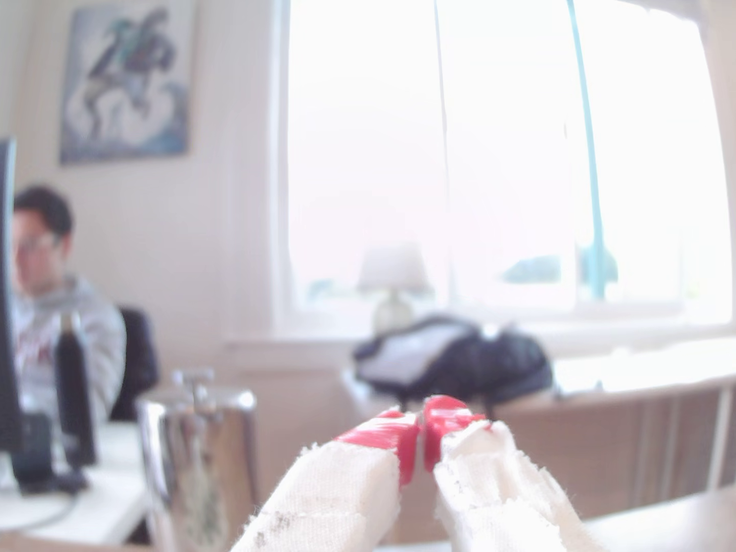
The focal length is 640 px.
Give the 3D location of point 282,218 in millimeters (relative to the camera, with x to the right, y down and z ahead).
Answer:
(-223, -151, 1638)

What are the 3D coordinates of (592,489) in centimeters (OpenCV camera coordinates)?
(66.5, 63.2, 167.0)

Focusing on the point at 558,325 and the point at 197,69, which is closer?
the point at 197,69

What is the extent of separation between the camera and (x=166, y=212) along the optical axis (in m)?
1.611

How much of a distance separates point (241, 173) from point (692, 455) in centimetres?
161.7

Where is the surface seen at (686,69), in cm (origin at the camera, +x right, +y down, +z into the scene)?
(109.1, -71.5, 178.6)

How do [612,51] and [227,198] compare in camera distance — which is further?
[612,51]

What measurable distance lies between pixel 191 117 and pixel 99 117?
278 mm

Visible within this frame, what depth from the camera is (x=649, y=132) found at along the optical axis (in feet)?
5.798

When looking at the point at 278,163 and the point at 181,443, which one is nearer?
the point at 181,443

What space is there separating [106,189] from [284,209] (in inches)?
19.96

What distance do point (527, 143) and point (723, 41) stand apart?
980 millimetres

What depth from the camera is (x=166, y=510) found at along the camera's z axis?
19.31 inches

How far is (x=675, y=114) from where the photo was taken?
1779 millimetres

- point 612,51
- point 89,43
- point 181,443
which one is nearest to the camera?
point 181,443

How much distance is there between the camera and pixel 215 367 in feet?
5.346

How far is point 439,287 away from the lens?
5.598 ft

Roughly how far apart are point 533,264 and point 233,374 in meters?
0.881

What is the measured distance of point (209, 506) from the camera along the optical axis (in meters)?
0.498

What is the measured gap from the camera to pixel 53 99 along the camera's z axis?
1571 millimetres

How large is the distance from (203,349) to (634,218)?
1308 mm

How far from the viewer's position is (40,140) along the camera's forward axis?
1568mm

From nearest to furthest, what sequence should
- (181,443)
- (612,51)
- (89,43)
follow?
(181,443), (89,43), (612,51)
